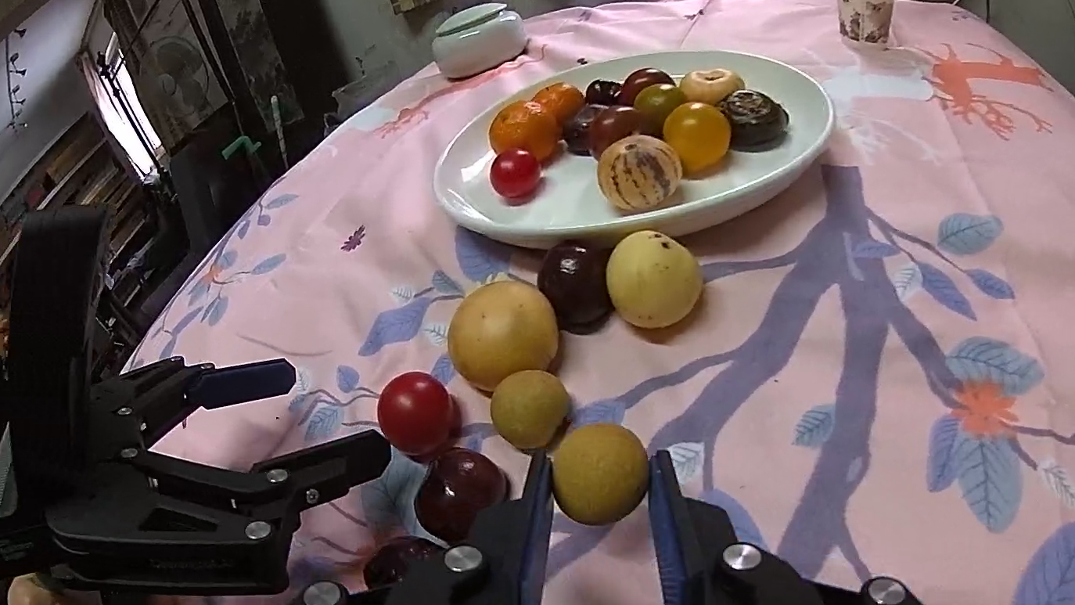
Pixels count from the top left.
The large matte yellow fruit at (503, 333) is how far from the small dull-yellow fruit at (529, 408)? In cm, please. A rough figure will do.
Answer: The estimated distance from the large matte yellow fruit at (503, 333) to the small dull-yellow fruit at (529, 408) is 3 cm.
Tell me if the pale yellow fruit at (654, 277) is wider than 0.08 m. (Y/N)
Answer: N
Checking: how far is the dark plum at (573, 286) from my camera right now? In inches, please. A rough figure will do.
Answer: The dark plum at (573, 286) appears at a camera distance of 8 in.
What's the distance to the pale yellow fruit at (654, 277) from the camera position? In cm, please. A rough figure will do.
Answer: Looking through the camera, the pale yellow fruit at (654, 277) is about 18 cm away.
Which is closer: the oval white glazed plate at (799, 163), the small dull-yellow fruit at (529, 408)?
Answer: Comparing the oval white glazed plate at (799, 163) and the small dull-yellow fruit at (529, 408), the smaller distance from the camera belongs to the small dull-yellow fruit.
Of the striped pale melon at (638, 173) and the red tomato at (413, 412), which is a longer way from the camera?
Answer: Between the red tomato at (413, 412) and the striped pale melon at (638, 173), the one that lies farther from the camera is the striped pale melon.
